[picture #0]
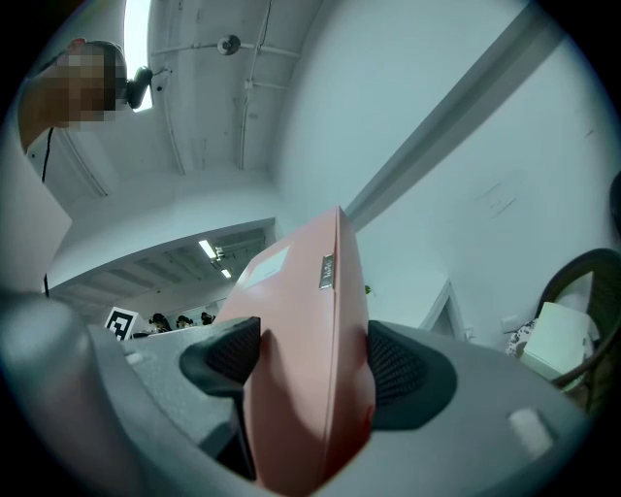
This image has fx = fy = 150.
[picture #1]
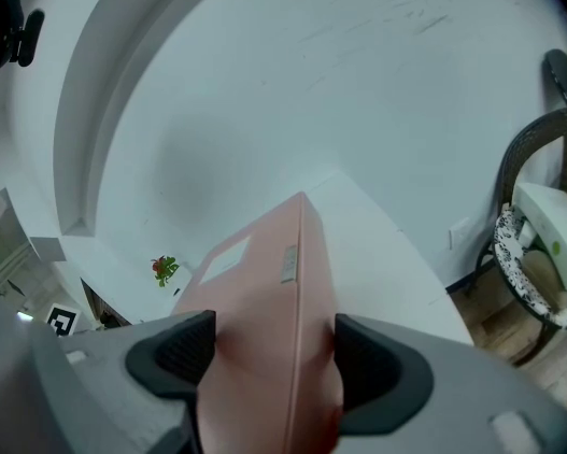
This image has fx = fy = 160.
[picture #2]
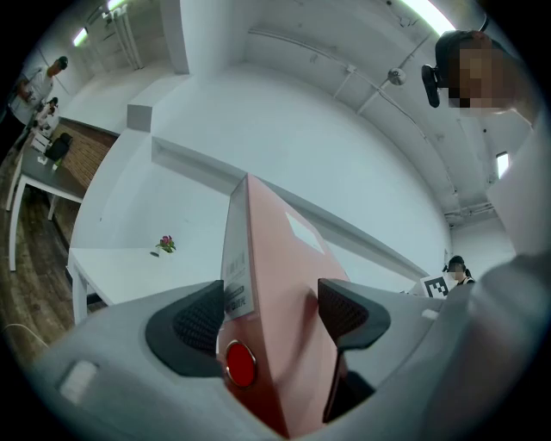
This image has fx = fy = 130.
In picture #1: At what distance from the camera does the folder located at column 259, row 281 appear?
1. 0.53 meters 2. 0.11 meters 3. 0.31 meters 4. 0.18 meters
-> 2
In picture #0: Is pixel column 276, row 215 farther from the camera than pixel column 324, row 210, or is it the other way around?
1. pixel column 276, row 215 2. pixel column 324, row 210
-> 1
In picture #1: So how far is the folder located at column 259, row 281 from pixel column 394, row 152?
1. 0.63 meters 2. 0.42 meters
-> 2
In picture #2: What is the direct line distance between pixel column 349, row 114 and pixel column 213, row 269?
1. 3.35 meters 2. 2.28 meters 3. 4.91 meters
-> 2
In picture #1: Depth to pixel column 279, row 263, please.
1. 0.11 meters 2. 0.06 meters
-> 1
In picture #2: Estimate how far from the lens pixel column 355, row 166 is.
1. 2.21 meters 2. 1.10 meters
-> 2
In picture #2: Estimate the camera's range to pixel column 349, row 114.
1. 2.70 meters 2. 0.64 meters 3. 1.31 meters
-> 3
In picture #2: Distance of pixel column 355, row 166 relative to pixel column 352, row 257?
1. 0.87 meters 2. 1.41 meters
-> 1
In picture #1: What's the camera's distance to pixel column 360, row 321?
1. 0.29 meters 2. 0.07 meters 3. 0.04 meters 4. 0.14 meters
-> 2
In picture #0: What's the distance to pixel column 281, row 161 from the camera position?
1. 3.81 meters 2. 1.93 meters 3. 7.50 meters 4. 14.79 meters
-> 2
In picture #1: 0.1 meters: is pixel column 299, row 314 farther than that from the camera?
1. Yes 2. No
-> 2
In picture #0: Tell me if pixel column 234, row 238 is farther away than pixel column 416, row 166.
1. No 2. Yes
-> 2
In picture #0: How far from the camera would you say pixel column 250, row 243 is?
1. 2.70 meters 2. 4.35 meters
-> 2
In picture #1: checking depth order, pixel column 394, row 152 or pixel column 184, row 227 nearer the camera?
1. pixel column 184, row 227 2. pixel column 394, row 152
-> 2
